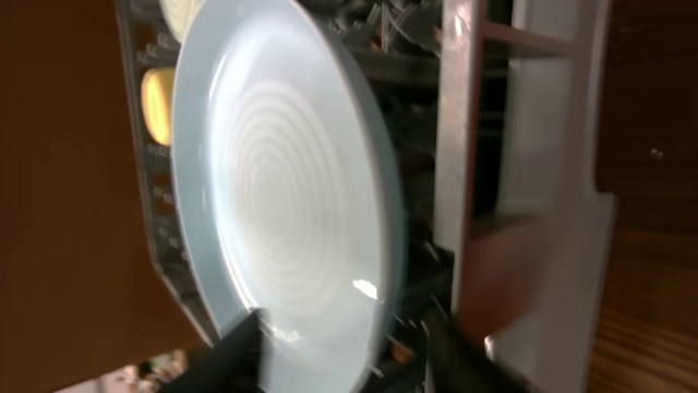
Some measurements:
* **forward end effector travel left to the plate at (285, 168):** 0.097 meters
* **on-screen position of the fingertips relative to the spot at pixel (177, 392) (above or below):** Above
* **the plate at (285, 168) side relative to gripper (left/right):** Left
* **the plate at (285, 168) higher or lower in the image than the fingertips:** Higher
